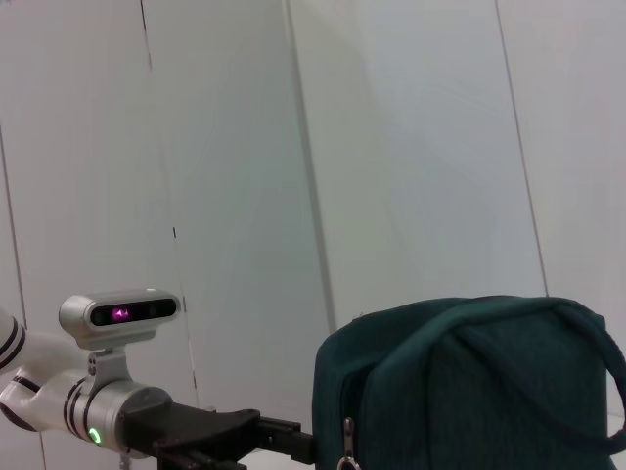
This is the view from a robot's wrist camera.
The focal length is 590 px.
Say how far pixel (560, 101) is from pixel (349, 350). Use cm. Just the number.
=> 45.8
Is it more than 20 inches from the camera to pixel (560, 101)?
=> Yes
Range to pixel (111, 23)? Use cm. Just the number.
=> 144.5
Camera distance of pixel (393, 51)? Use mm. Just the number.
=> 1025
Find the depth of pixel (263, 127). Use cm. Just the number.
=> 149.5
